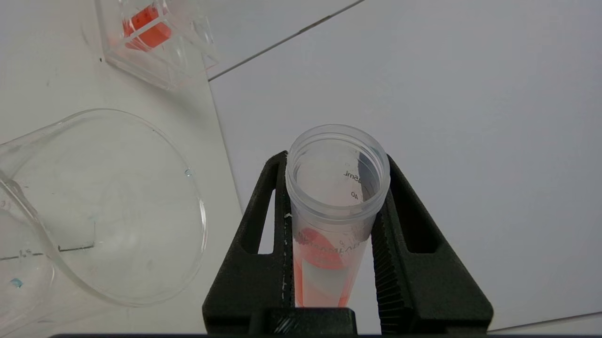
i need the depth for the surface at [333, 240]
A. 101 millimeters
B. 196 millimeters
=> A
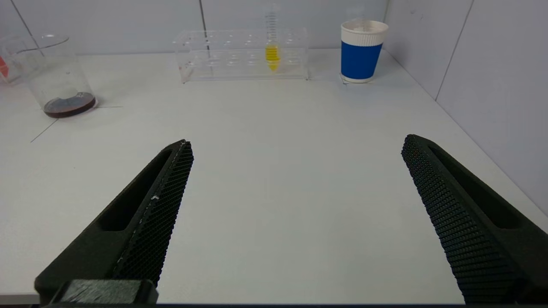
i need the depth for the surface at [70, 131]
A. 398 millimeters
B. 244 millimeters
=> A
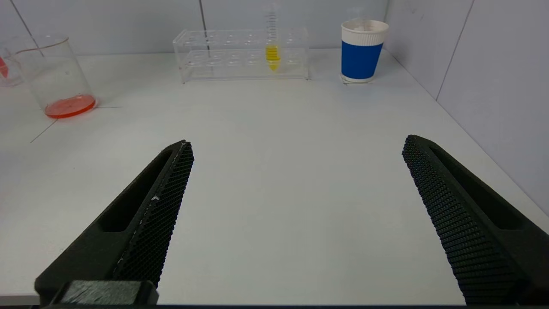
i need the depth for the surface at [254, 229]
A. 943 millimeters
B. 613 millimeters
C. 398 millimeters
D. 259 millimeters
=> D
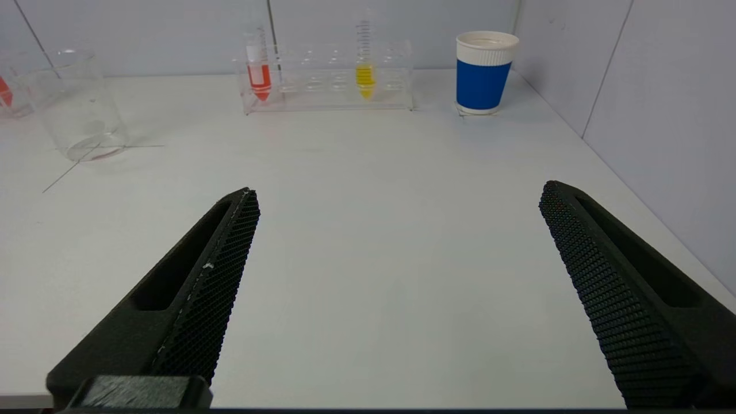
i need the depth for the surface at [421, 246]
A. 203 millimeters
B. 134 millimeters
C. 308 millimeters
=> C
